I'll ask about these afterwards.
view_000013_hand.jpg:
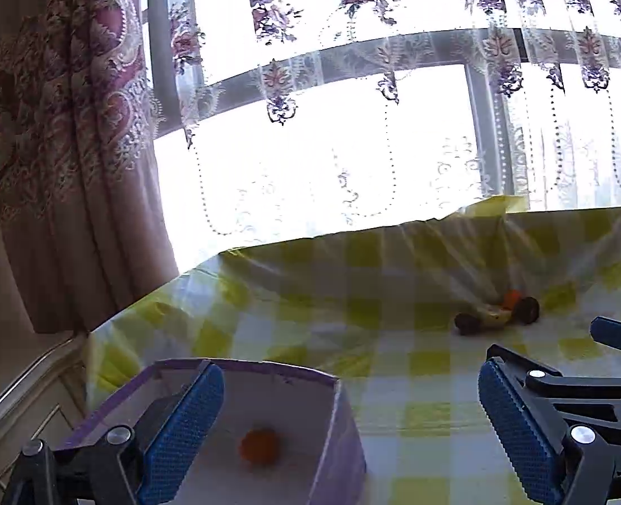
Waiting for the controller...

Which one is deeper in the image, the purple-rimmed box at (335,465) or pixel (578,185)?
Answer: pixel (578,185)
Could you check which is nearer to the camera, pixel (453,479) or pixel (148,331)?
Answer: pixel (453,479)
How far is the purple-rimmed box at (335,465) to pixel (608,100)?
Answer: 71.4 centimetres
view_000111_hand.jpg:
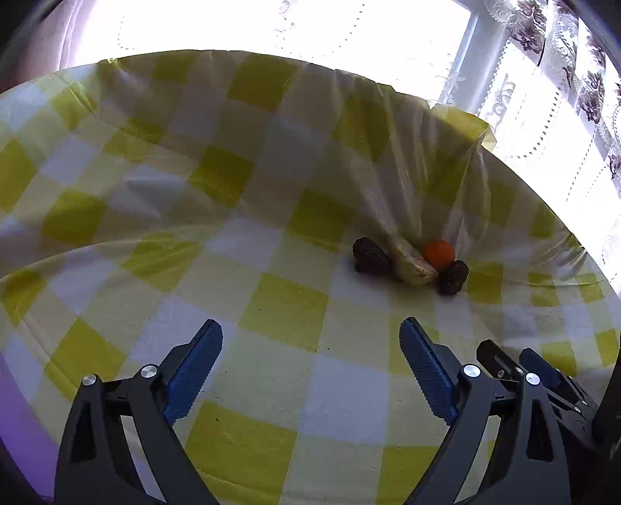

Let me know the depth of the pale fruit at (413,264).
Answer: 20.2 centimetres
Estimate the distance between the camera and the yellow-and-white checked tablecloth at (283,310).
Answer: 17.3 centimetres
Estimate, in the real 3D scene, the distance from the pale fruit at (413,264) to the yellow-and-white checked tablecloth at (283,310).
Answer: 12.0 centimetres
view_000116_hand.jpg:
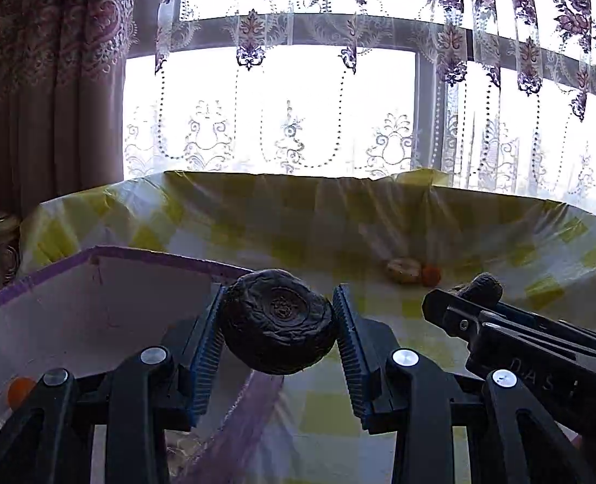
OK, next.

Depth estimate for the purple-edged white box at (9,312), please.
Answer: 23.8 centimetres
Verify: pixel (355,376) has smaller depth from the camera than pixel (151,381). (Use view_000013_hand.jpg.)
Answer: no
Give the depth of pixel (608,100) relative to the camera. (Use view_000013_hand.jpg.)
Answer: 41.1 centimetres
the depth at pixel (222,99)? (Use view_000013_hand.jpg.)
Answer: 65.1 centimetres
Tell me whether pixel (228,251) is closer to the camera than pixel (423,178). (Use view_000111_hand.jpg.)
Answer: yes
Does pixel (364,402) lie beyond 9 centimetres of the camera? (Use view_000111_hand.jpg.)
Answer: yes
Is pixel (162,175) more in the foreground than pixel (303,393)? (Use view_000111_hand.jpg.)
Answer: no
